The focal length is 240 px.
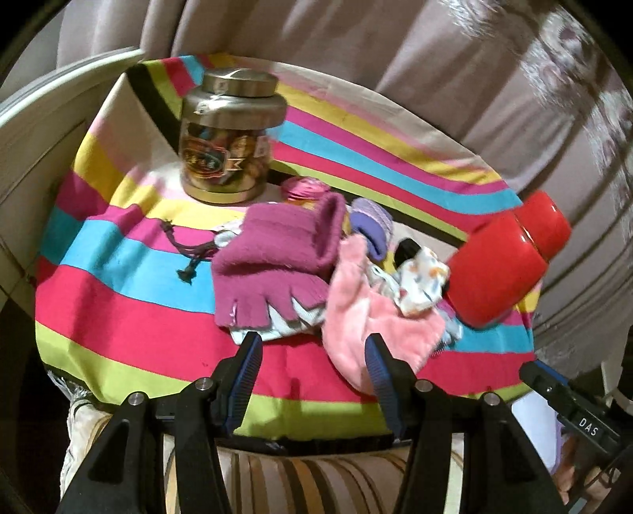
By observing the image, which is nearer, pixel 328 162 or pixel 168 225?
pixel 168 225

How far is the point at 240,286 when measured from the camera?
20.4cm

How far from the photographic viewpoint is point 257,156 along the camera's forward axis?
0.869 ft

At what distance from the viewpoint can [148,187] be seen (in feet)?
0.836

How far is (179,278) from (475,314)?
386 millimetres

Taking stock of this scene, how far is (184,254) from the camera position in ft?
0.783

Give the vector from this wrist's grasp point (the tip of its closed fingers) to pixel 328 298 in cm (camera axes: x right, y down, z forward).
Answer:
(1.3, -1.4, 5.8)

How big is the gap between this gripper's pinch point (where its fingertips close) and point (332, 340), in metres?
0.059

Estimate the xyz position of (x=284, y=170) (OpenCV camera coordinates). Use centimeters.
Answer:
(-4.8, -17.7, 39.7)

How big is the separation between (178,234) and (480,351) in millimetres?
453

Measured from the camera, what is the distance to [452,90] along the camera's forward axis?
0.387 metres

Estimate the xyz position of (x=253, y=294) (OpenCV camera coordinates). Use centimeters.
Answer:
(-4.9, 1.9, 20.0)

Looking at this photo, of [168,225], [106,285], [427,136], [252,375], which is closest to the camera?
[252,375]

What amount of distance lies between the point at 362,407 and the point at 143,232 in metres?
0.300

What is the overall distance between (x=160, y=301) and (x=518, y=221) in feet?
1.417

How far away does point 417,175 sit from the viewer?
56.0 cm

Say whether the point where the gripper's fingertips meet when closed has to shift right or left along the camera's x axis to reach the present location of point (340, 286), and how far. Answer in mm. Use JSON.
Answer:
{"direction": "right", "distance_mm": 22}

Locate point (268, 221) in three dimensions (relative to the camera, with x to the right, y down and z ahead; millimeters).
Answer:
(-37, -42, 200)

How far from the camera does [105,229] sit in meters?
0.186

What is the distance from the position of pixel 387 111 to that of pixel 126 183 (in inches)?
21.60

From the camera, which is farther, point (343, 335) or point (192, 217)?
point (192, 217)

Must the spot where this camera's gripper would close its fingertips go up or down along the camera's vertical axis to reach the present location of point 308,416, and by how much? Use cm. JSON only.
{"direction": "down", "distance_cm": 9.3}

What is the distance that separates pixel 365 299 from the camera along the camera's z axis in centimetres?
20.0

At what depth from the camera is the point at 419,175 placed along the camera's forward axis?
1.840 ft

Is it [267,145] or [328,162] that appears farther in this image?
[328,162]

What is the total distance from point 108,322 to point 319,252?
21.0 cm

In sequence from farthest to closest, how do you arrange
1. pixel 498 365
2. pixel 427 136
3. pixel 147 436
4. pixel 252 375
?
pixel 427 136
pixel 498 365
pixel 252 375
pixel 147 436
